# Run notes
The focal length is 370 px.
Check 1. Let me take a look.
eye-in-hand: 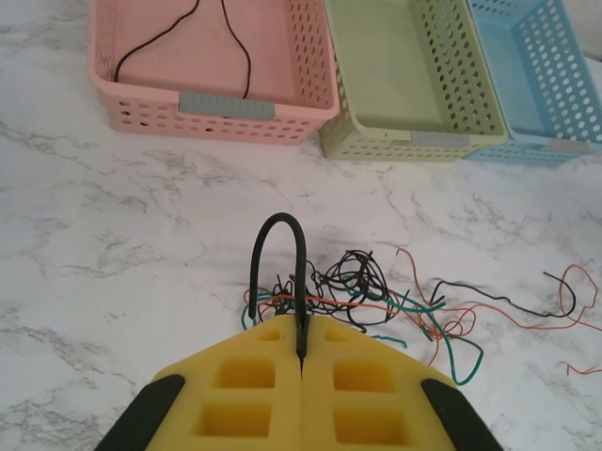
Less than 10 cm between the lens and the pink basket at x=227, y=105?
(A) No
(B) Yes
(A) No

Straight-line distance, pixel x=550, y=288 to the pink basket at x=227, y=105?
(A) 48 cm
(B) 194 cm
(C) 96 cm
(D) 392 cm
(A) 48 cm

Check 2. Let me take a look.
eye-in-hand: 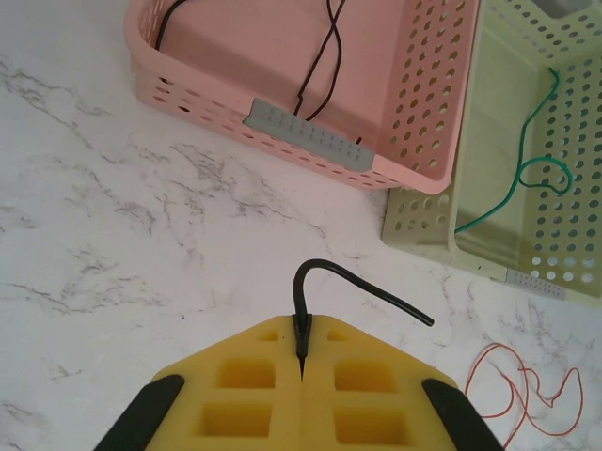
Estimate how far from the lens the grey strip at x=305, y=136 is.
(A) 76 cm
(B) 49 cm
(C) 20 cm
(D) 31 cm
(C) 20 cm

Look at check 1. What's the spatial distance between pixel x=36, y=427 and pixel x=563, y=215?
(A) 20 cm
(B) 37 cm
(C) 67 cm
(C) 67 cm

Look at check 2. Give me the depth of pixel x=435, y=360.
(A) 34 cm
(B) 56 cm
(A) 34 cm

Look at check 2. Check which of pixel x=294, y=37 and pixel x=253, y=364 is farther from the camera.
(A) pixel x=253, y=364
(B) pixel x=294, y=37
(B) pixel x=294, y=37

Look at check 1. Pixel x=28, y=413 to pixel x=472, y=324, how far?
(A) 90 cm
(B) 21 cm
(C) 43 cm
(C) 43 cm

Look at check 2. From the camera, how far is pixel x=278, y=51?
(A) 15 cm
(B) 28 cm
(B) 28 cm

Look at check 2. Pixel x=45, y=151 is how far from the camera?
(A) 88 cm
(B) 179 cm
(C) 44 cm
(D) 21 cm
(D) 21 cm

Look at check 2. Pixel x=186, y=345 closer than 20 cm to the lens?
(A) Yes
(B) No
(B) No

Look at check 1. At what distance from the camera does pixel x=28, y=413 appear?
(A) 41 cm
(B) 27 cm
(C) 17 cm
(B) 27 cm

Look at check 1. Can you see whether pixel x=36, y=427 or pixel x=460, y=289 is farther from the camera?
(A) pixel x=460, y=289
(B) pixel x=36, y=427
(A) pixel x=460, y=289

